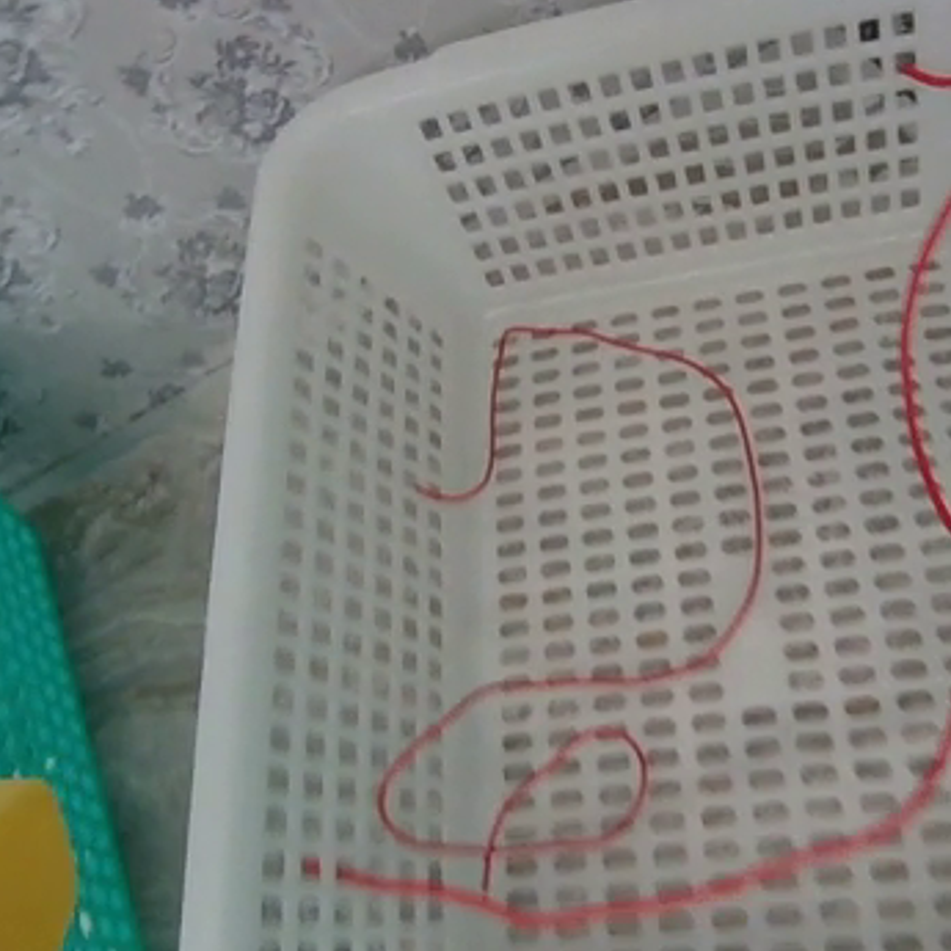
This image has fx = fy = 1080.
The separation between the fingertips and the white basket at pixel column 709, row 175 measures 12.3in.
